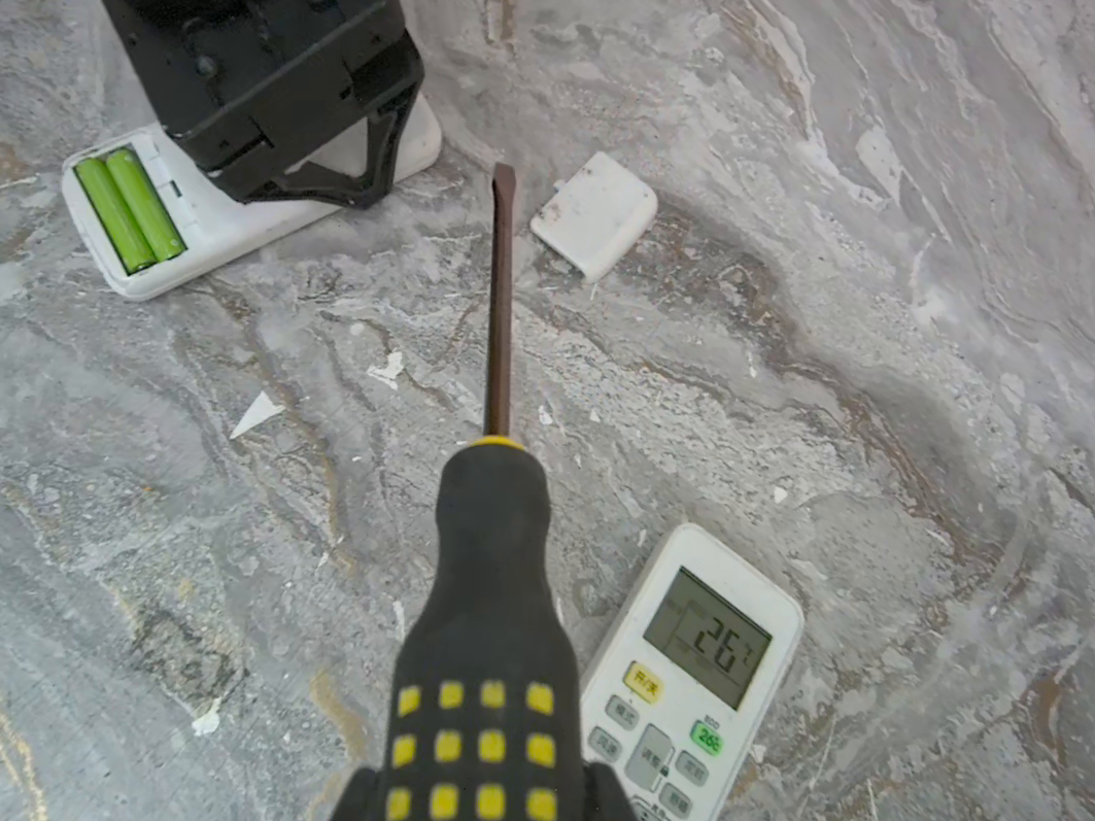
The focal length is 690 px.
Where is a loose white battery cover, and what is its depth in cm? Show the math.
Location: (593, 214)
Endpoints: (560, 182), (632, 246)
Span in pixels = √((632 - 560)² + (246 - 182)²) = 96 px
True span ≈ 3.8 cm
Distance from the camera = focal length · true span / span in pixels = 690 · 3.8 / 96 = 27.3 cm
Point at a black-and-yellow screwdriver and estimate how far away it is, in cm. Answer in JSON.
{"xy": [488, 660], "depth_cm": 7.8}
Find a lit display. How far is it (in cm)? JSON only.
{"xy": [710, 636], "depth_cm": 23.2}
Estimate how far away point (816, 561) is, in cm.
26.0
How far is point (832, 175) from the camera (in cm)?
31.0
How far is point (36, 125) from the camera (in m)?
0.261
